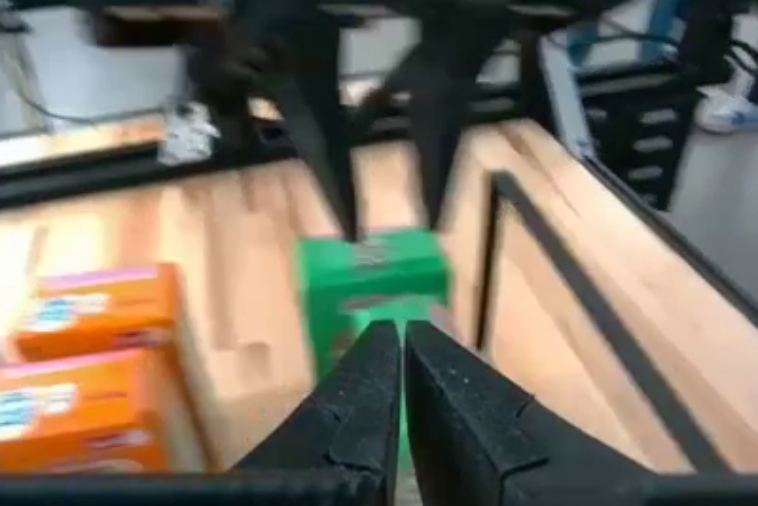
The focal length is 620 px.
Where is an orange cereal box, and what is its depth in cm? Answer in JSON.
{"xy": [101, 309], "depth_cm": 28.0}
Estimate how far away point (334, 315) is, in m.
0.296
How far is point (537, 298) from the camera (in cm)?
50.4
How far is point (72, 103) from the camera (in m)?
2.951
